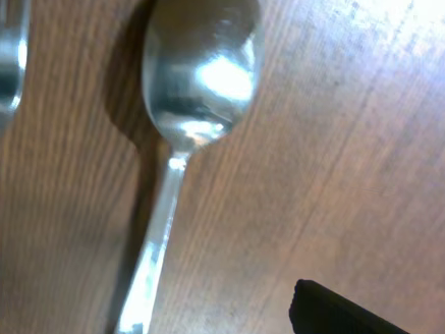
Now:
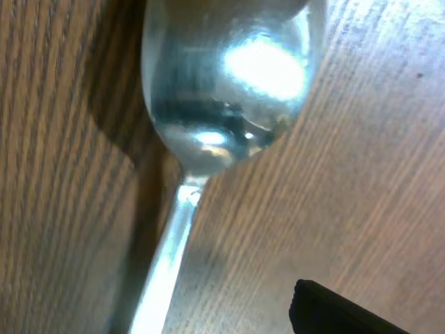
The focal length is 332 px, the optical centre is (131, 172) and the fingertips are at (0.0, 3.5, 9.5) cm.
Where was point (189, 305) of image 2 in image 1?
[180, 257]
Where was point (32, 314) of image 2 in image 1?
[59, 266]
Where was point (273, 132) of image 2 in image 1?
[233, 122]
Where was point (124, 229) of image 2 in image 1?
[130, 197]
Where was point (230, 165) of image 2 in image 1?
[205, 147]
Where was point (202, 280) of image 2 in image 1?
[188, 236]
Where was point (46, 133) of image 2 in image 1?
[75, 127]
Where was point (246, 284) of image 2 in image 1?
[222, 241]
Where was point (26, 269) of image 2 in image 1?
[57, 228]
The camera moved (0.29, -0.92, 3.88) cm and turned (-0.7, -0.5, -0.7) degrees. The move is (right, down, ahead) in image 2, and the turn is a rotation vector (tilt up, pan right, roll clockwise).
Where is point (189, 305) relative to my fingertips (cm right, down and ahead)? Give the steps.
Same point in image 1: (180, 257)
Lens distortion: small
Without the rotation = (180, 257) rotated by (0.7, 0.5, 0.7) degrees = (182, 253)
Shift in y = 253 - 305 = -52 px
Pixels from centre = 253 - 172 = 81 px
Depth = (focal length * move down - pixels from centre * move ahead) / shift = (332 * (-0.92) - 81 * 3.88) / (-52) = (-305.44 - 314.28) / (-52) = -619.72 / (-52) = 11.9 cm
Right of the camera = (x - centre x) * depth / focal length = (189 - 131) * 11.9 / 332 = 2.1 cm
Down from the camera = (y - centre y) * depth / focal length = (305 - 172) * 11.9 / 332 = 4.8 cm
Offset = (right, down, depth) - fingertips = (2.1, 4.8, 11.9) - (0.0, 3.5, 9.5) = (2.1, 1.3, 2.4) cm
Between the fingers? no
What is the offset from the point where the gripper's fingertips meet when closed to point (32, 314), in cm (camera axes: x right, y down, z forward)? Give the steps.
Same point in image 1: (59, 266)
Lens distortion: small
Without the rotation = (59, 266) rotated by (0.7, 0.5, 0.7) degrees = (61, 261)
Shift in y = 261 - 314 = -53 px
Pixels from centre = 261 - 172 = 89 px
Depth = (focal length * move down - pixels from centre * move ahead) / shift = (332 * (-0.92) - 89 * 3.88) / (-53) = (-305.44 - 345.32) / (-53) = -650.76 / (-53) = 12.3 cm
Right of the camera = (x - centre x) * depth / focal length = (32 - 131) * 12.3 / 332 = -3.7 cm
Down from the camera = (y - centre y) * depth / focal length = (314 - 172) * 12.3 / 332 = 5.3 cm
Offset = (right, down, depth) - fingertips = (-3.7, 5.3, 12.3) - (0.0, 3.5, 9.5) = (-3.7, 1.8, 2.8) cm
Between the fingers? no
